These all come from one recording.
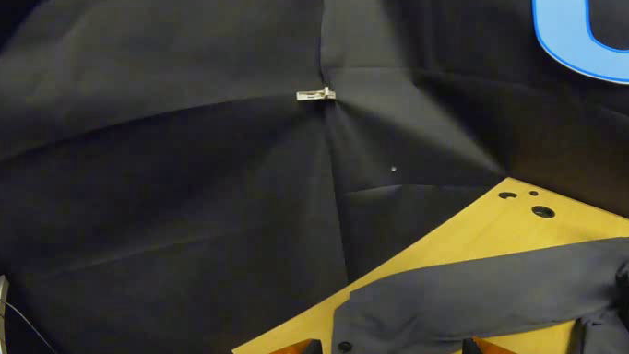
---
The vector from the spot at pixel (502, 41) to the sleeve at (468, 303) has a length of 58.7 cm.
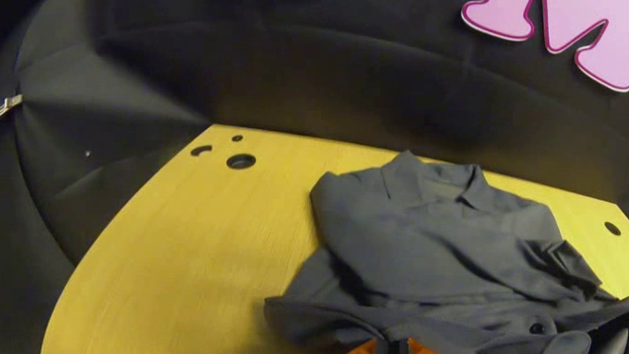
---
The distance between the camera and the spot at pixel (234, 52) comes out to 47.9 cm.
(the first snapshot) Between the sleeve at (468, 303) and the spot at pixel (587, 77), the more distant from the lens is the spot at pixel (587, 77).
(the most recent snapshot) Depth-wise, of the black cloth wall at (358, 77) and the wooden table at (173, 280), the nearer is the wooden table.
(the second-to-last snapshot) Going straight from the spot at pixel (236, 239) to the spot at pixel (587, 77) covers 84.9 cm.
